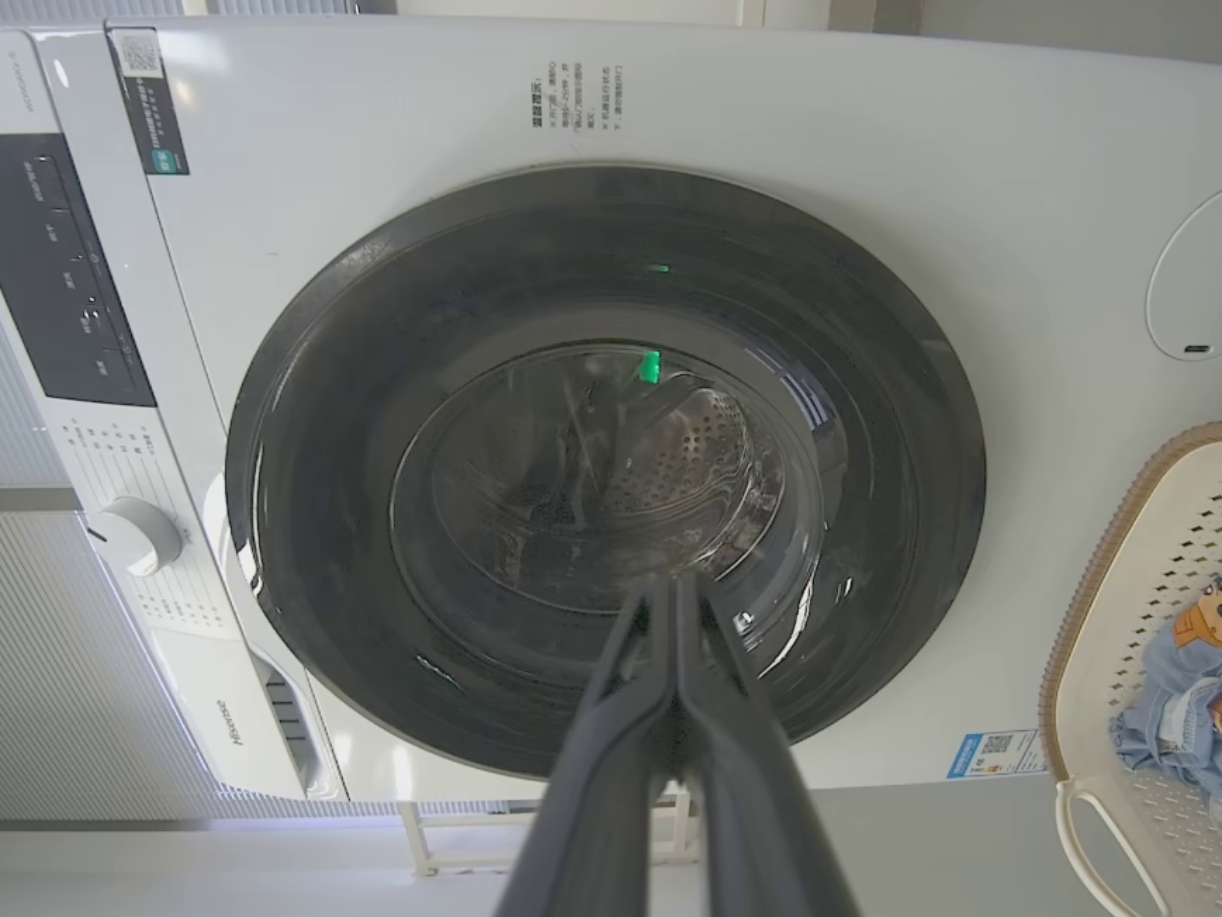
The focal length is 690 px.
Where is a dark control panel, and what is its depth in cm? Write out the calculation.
Pixel: (51, 269)
Edges: (1, 134), (96, 401)
Span in pixels = √((96 − 1)² + (401 − 134)²) = 283 px
Real span ≈ 14.4 cm
Distance from the camera = focal length × real span / span in pixels = 690 × 14.4 / 283 = 35.1 cm
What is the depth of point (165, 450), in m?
0.42
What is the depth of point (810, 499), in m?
0.46
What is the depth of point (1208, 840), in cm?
39.1
